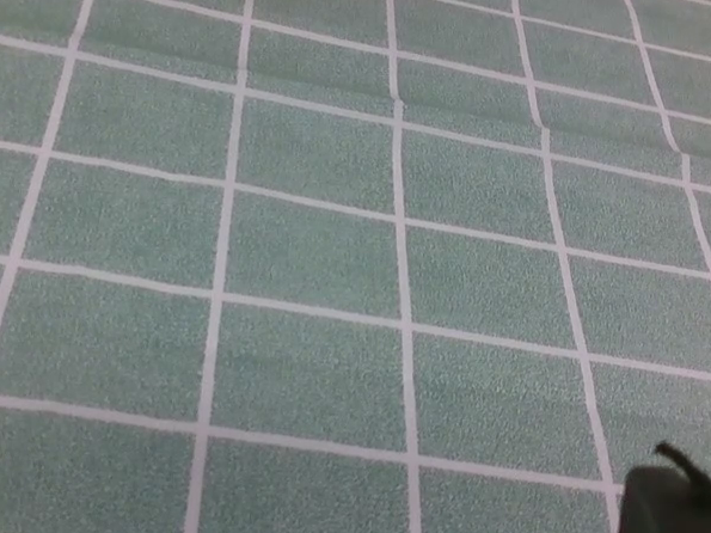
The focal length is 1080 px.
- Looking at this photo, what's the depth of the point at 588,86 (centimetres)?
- The distance from the camera to the point at 588,86 is 36.5 centimetres.
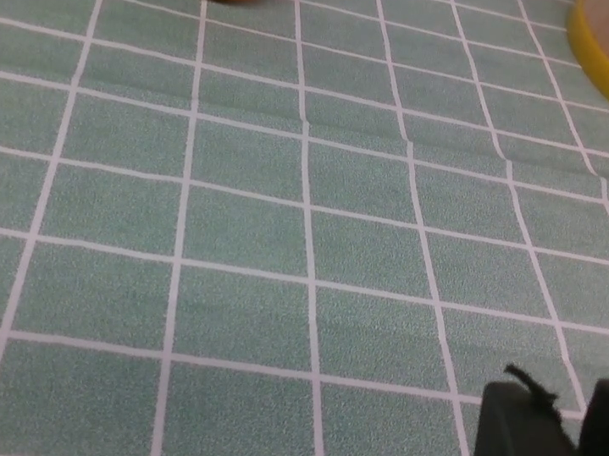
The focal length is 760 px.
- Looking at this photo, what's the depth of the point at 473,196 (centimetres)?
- The distance from the camera to the point at 473,196 is 33.0 centimetres.
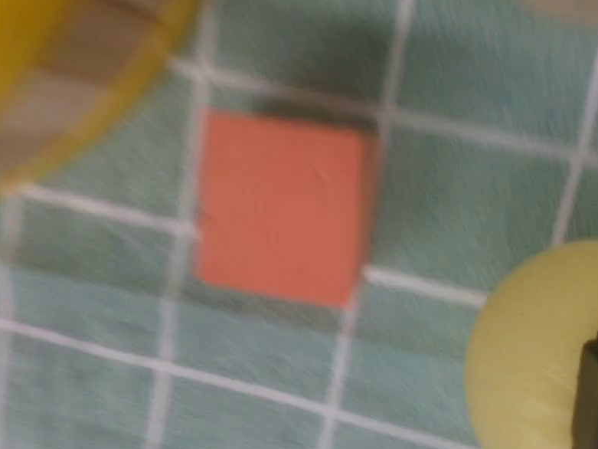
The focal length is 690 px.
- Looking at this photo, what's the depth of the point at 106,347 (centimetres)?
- The distance from the camera to the point at 106,347 is 20.7 centimetres.
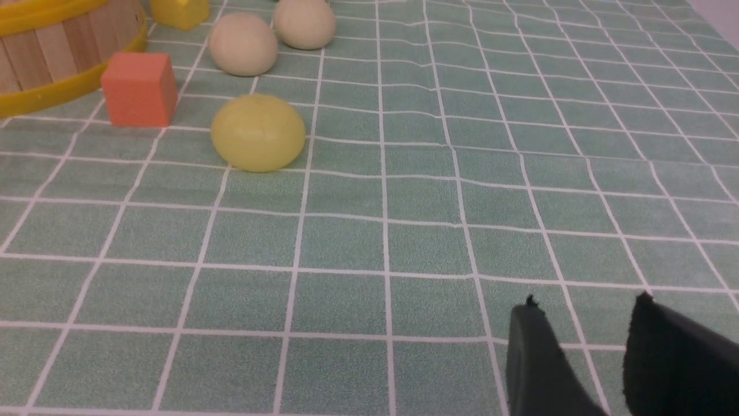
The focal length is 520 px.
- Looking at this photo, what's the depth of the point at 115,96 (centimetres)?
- The distance from the camera to the point at 115,96 is 33.1 centimetres.
